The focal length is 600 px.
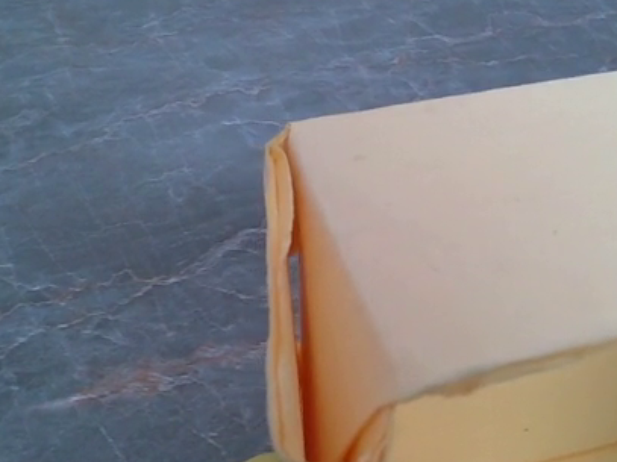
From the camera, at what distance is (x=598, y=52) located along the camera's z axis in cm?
28.5

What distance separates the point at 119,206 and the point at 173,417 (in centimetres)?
7.7

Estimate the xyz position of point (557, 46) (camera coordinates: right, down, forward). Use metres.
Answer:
(0.117, -0.087, 0.285)

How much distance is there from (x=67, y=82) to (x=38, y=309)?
0.108 metres

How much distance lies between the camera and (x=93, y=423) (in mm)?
144

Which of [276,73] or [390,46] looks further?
[390,46]

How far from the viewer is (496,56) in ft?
0.899

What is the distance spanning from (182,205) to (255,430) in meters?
0.082

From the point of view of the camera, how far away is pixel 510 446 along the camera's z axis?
0.137 m

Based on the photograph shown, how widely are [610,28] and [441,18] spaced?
0.287ft

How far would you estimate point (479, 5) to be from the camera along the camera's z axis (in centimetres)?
30.5

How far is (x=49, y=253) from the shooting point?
0.585 ft

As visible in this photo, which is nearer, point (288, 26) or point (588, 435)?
point (588, 435)

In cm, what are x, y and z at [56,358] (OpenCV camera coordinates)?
(-6.6, 3.4, 15.5)

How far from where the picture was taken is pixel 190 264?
180mm

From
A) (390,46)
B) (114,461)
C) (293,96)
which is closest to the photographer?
(114,461)

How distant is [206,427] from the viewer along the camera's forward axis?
0.146m

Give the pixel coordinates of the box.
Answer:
[549, 238]
